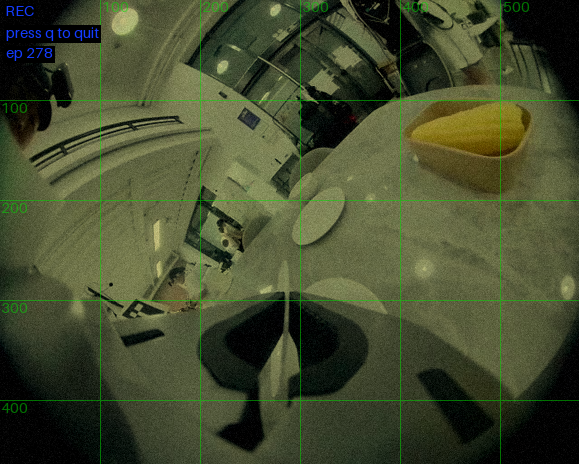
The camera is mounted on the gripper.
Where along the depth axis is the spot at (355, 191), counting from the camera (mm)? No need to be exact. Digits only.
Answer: 249
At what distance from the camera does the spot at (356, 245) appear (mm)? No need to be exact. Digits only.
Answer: 179
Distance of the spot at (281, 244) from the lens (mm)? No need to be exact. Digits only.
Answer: 392
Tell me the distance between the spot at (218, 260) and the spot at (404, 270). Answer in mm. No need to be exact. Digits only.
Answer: 5600
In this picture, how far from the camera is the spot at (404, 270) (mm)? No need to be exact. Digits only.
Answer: 109
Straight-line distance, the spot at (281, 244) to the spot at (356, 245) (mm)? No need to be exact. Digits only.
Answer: 244
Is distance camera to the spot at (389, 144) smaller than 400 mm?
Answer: Yes.
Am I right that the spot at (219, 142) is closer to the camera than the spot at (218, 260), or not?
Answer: Yes.
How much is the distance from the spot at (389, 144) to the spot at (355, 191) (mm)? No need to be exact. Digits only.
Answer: 140
